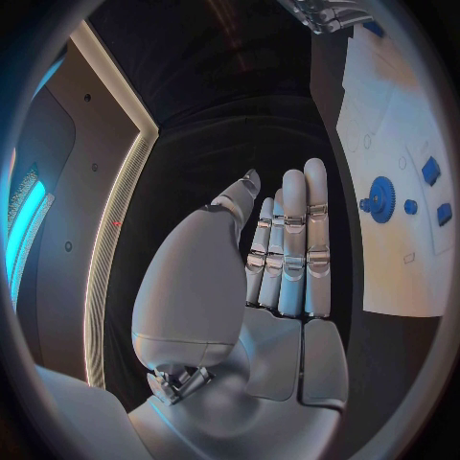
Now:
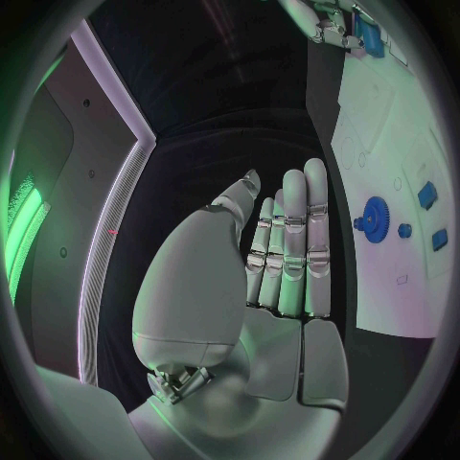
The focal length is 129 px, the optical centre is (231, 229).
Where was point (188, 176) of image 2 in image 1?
[191, 165]
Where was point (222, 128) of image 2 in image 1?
[225, 117]
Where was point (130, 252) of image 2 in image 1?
[135, 243]
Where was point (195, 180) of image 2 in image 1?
[198, 169]
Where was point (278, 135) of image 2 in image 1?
[282, 122]
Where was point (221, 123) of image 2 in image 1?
[224, 111]
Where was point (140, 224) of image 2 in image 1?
[144, 215]
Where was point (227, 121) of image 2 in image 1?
[230, 109]
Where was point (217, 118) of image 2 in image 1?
[219, 106]
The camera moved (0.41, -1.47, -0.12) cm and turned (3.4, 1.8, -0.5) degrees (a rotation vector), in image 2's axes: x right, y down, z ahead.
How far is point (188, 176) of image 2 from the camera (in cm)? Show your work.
In image 1: (191, 165)
Lens distortion: too large to triangulate
Depth by eye ≈ 92.3 cm
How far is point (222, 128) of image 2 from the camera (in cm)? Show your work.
In image 1: (225, 117)
Lens distortion: too large to triangulate
Depth by eye ≈ 99.7 cm
